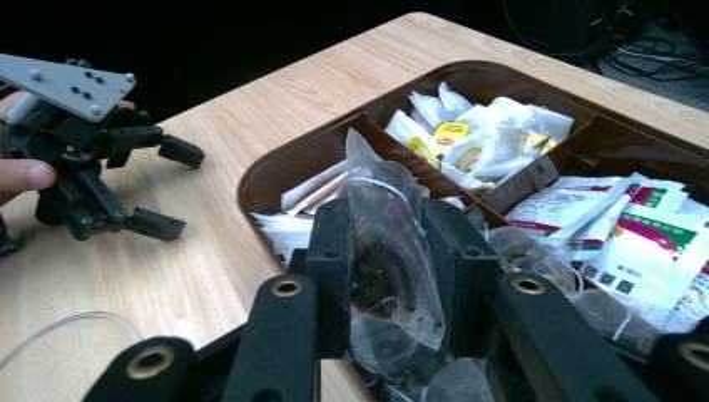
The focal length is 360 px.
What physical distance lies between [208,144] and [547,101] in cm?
33.2

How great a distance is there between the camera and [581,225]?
211 mm

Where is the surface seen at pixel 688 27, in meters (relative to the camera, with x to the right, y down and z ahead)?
(1.312, -0.679, 1.424)

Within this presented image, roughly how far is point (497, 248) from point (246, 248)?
0.624 ft

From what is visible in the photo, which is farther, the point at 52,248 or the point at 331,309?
the point at 52,248

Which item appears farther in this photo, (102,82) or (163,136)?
(163,136)

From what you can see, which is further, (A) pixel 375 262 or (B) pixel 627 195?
(B) pixel 627 195

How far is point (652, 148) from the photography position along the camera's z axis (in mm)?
245

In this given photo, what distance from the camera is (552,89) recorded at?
29.0cm

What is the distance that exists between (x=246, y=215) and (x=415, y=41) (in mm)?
385

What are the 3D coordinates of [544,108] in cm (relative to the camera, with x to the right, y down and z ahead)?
(15.6, -7.6, 29.6)

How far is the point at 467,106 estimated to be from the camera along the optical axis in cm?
32.5

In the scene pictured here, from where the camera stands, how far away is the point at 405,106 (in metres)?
0.318

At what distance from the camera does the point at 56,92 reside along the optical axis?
231mm

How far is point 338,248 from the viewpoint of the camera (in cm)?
7.8

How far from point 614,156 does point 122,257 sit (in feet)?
1.304

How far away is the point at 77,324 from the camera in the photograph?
0.265m
